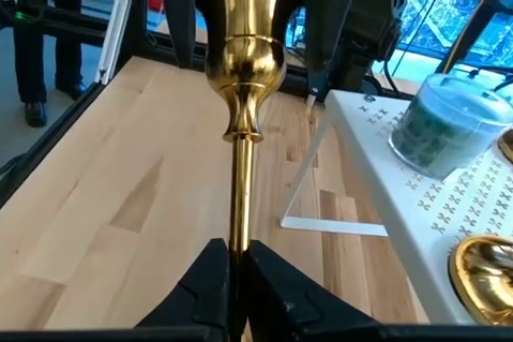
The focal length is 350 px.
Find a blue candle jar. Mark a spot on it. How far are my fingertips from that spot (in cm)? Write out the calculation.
Where the fingertips would meet: pixel (240, 252), depth ≈ 10.9 cm
Blue candle jar: pixel (458, 116), depth ≈ 18.8 cm
Ahead = object depth - fingertip depth = 18.8 - 10.9 = 7.9 cm
Right of the fingertips ≈ 12.8 cm
Down from the fingertips ≈ -6.1 cm
Distance = sqrt(ahead^2 + right^2 + down^2) = sqrt(7.9^2 + 12.8^2 + (-6.1)^2) = 16.2 cm
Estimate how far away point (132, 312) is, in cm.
28.1
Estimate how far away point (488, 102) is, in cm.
20.1
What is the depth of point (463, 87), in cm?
21.0
